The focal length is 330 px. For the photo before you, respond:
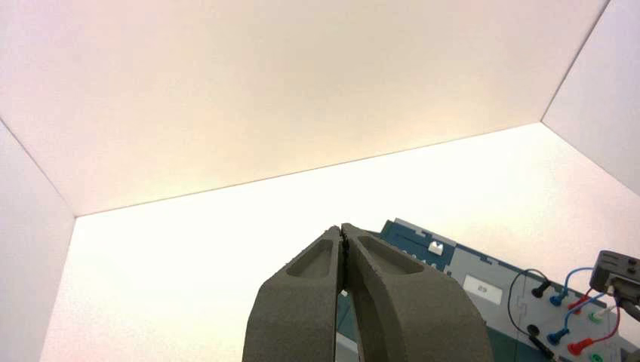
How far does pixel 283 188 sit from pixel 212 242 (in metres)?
0.185

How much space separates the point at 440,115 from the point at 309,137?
0.314 meters

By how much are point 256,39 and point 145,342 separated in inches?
19.61

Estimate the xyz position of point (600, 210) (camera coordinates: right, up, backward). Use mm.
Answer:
(582, -58, -669)

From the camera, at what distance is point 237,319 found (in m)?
0.511

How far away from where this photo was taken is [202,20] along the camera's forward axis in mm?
478

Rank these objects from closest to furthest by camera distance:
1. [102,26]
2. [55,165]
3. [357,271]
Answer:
[357,271] → [102,26] → [55,165]

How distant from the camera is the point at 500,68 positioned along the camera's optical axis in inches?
27.94

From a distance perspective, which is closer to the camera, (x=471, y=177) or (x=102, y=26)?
(x=102, y=26)

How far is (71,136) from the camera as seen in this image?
53.4cm

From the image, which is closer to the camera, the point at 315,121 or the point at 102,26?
the point at 102,26

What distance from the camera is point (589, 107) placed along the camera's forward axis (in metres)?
0.753

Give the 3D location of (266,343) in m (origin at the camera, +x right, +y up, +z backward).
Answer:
(-0.011, -0.034, -0.069)

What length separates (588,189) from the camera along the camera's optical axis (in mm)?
710

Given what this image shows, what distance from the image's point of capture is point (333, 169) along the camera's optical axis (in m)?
0.752

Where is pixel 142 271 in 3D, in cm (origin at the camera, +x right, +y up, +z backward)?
(-30.9, -15.5, -56.9)

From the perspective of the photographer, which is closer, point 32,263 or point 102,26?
point 102,26

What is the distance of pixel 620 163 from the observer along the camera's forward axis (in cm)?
71.7

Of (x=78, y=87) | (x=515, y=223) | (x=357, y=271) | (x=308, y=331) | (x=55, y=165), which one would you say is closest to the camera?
(x=308, y=331)

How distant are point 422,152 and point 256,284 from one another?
49.9 centimetres

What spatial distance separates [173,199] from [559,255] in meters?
0.759

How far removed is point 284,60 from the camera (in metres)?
0.555

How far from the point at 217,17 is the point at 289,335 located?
20.33 inches
